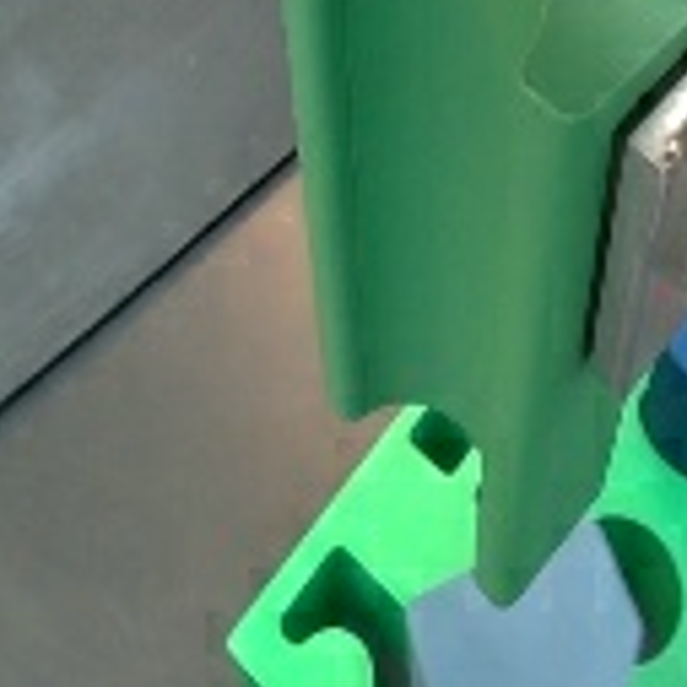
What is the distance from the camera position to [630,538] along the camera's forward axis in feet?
1.218

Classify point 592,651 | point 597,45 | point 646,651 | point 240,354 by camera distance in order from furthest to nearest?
point 240,354, point 646,651, point 592,651, point 597,45

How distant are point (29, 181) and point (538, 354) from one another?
428mm

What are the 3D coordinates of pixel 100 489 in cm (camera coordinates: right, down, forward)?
(-12.5, 5.7, 45.8)

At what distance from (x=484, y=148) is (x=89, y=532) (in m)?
0.355

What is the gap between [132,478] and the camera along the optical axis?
459mm

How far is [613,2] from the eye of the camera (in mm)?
110

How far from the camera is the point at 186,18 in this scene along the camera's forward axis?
0.537 m

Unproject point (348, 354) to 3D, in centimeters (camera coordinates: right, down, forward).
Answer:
(0.2, 0.2, 18.4)

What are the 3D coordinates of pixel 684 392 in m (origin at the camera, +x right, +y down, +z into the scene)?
(0.144, 0.015, 0.343)

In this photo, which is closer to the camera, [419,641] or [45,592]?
[419,641]

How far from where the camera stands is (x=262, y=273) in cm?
51.9

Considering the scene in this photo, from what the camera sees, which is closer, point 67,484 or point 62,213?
point 67,484

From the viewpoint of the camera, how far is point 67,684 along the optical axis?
0.410 meters

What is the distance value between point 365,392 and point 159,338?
1.079 ft

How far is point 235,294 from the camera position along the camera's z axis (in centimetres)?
51.2

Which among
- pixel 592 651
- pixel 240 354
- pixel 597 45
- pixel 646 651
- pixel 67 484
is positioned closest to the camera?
pixel 597 45

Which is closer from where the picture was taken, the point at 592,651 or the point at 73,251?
the point at 592,651

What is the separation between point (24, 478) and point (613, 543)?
1.000 feet

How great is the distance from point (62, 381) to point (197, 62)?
16.7cm

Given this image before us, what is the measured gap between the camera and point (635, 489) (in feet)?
1.208

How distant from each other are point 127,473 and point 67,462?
3.3 cm

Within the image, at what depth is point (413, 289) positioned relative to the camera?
170 millimetres
